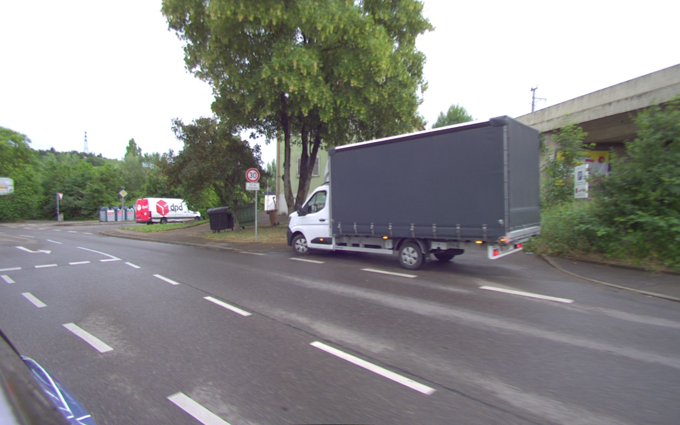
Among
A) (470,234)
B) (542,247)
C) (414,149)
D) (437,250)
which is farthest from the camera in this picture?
(542,247)

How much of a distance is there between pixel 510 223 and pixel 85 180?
190 ft

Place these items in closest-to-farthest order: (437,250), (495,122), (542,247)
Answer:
1. (495,122)
2. (437,250)
3. (542,247)

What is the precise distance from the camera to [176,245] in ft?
54.0

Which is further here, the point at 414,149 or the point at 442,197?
the point at 414,149

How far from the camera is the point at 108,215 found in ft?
131

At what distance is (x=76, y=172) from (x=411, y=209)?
6311 cm

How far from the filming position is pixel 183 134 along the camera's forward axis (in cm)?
1785

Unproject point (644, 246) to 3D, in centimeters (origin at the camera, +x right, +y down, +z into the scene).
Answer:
(703, 77, 803)

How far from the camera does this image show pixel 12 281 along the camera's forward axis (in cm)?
780

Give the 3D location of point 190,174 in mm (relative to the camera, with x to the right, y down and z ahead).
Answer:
(-6724, -1654, 16416)

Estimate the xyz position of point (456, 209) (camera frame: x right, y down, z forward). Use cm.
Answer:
(263, -4, 765)

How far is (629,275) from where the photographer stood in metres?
7.40

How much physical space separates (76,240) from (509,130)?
23.4m

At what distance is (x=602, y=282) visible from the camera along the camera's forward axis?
22.6 ft

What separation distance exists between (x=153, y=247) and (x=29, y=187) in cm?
3534

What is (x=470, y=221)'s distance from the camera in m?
7.46

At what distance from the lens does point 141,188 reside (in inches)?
1901

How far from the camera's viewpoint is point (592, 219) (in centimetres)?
907

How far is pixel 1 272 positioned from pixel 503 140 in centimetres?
1247

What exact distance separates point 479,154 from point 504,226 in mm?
1516

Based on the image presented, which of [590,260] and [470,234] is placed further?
[590,260]

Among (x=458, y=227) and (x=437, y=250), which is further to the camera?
(x=437, y=250)
